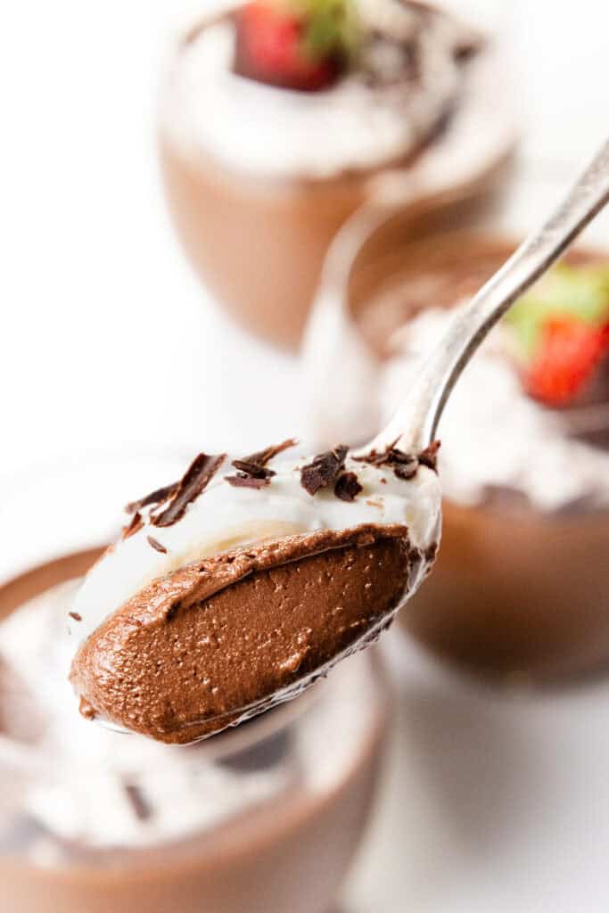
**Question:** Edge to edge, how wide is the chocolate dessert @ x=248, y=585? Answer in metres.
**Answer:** Something like 0.032 m.

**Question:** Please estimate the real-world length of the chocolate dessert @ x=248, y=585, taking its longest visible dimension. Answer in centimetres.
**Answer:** About 5.5 cm.

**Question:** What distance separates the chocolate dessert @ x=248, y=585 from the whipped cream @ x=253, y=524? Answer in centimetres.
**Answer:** Close to 0.8 cm.

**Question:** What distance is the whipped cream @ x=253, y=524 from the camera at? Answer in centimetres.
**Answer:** The whipped cream @ x=253, y=524 sits about 26.0 cm away.

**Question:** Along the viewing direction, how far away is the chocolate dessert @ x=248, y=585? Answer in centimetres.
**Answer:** Around 25.7 cm.

